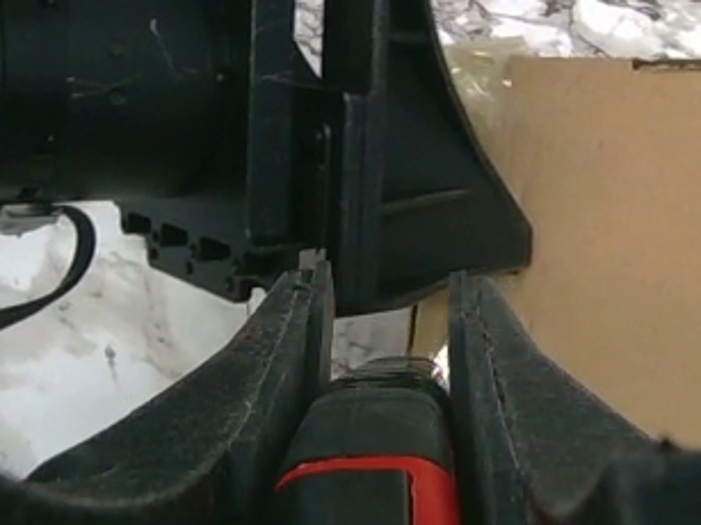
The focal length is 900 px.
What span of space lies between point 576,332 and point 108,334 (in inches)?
7.31

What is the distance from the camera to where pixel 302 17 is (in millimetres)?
375

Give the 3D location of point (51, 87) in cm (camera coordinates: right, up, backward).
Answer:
(-5.5, 3.3, -17.0)

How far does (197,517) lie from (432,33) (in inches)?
6.09

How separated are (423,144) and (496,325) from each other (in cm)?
10.8

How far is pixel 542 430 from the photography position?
0.083 m

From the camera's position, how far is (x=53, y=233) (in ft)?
1.218

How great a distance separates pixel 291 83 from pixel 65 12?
0.046m

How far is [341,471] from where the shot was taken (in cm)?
8.6

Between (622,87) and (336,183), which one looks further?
(622,87)

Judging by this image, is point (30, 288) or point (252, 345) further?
point (30, 288)

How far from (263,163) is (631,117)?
13.1 centimetres

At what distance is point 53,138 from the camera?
17.5 centimetres

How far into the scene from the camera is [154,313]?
351 millimetres

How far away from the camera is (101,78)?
0.573 ft

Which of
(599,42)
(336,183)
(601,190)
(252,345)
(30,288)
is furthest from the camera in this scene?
(30,288)

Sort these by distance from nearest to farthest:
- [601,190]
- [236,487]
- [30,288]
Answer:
1. [236,487]
2. [601,190]
3. [30,288]

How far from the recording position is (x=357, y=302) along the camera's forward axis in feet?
0.645

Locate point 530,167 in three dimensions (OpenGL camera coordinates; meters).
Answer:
(0.055, 0.029, -0.267)

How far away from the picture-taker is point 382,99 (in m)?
0.190

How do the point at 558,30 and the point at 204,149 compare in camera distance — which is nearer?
the point at 204,149

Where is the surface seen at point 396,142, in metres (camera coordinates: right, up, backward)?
(0.011, 0.029, -0.212)

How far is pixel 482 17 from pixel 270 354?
0.277 m
